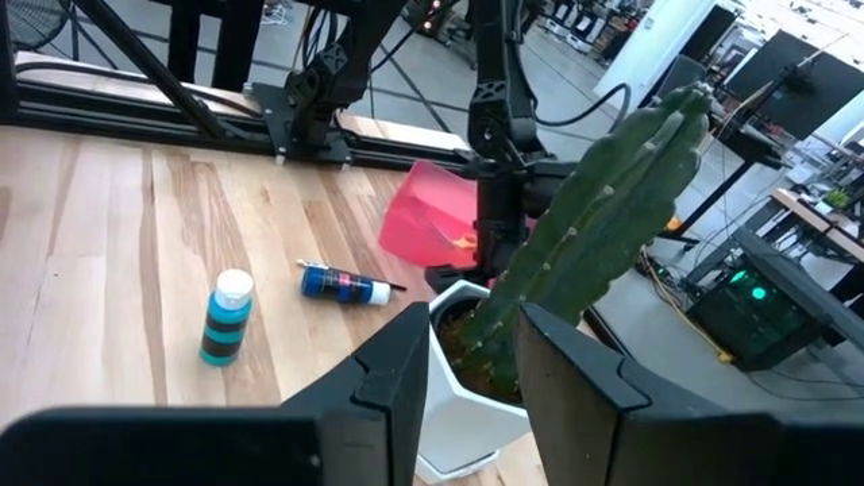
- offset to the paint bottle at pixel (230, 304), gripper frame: left: 176 millimetres, then down: 116 millimetres, then forward: 222 millimetres
